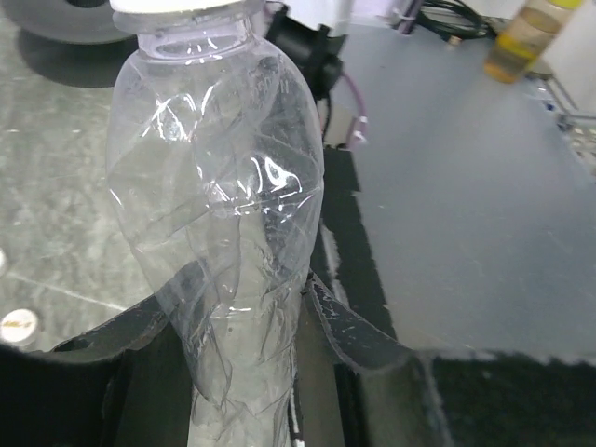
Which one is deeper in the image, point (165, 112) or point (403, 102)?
Point (403, 102) is more distant.
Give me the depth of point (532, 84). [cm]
Around 74.0 cm.
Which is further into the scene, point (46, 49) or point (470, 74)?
The farther one is point (470, 74).
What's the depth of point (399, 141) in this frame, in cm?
57.2 cm from the camera.
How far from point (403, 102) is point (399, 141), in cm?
Close to 8.6 cm.
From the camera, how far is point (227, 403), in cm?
Estimated at 11.5 cm.
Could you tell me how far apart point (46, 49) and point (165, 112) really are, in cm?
The distance is about 57.0 cm.
